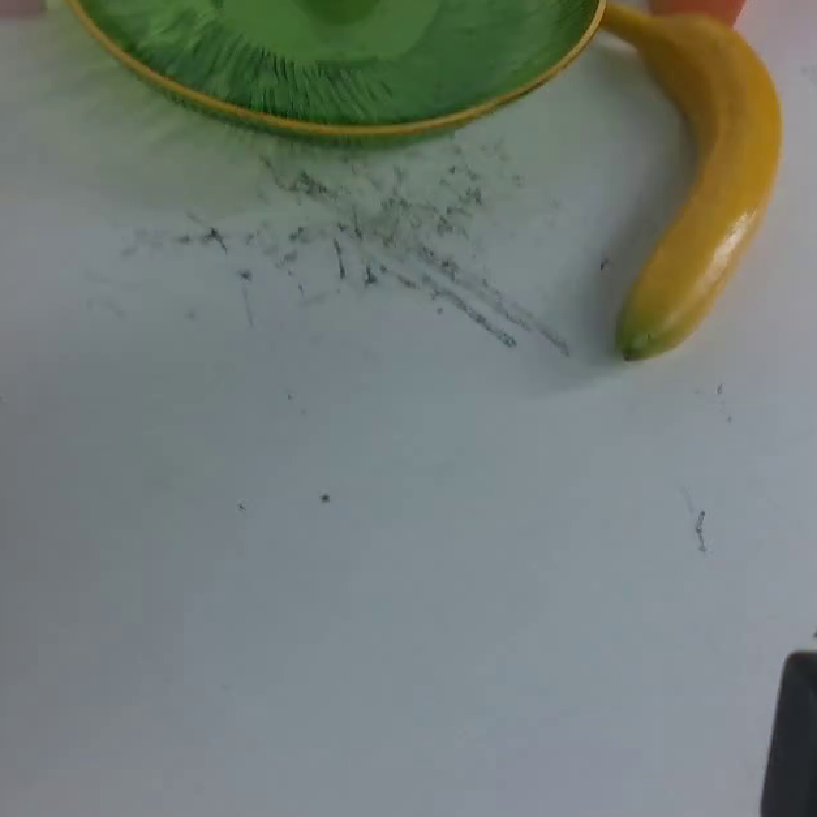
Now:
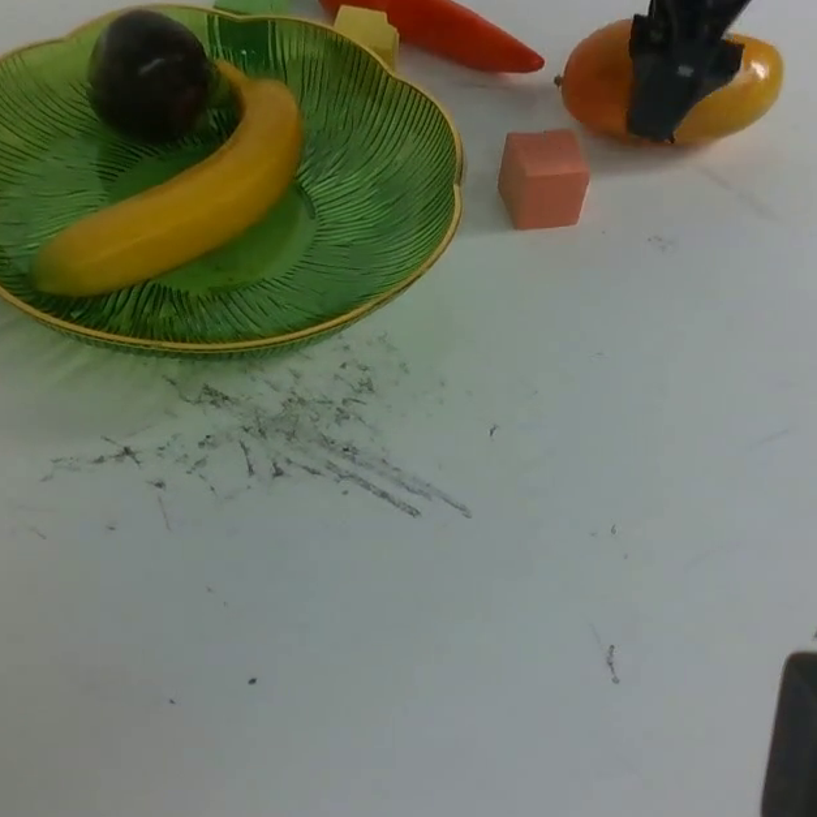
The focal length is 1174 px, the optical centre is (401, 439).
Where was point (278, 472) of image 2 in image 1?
[370, 279]
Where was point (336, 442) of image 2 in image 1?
[436, 254]
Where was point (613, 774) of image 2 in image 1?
[685, 641]
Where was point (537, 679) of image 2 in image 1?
[619, 533]
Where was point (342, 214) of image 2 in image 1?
out of view
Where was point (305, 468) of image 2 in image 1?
[400, 278]
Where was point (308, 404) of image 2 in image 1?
[410, 208]
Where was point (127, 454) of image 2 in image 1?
[213, 237]
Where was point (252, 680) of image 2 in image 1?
[324, 494]
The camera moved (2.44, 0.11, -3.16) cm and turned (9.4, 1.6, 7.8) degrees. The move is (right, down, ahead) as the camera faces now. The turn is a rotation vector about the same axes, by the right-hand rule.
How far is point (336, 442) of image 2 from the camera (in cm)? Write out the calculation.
Match in image 1: (436, 254)
Lens distortion: small
Corrected for the turn = (436, 254) rotated by (-9.4, -1.6, -7.8) degrees = (391, 447)
Parallax in x = 391 - 336 = 55 px
Pixels from centre = 391 - 401 = -10 px
Depth = (focal length * move right - pixels from centre * move ahead) / parallax = (1174 * 2.44 - (-10) * (-3.16)) / 55 = (2864.56 - 31.6) / 55 = 2832.96 / 55 = 51.5 cm
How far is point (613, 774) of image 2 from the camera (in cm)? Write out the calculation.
Match in image 1: (685, 641)
Lens distortion: small
Corrected for the turn = (685, 641) rotated by (-9.4, -1.6, -7.8) degrees = (700, 804)
Parallax in x = 700 - 613 = 87 px
Pixels from centre = 700 - 401 = 299 px
Depth = (focal length * move right - pixels from centre * move ahead) / parallax = (1174 * 2.44 - 299 * (-3.16)) / 87 = (2864.56 - (-944.84)) / 87 = 3809.4 / 87 = 43.8 cm
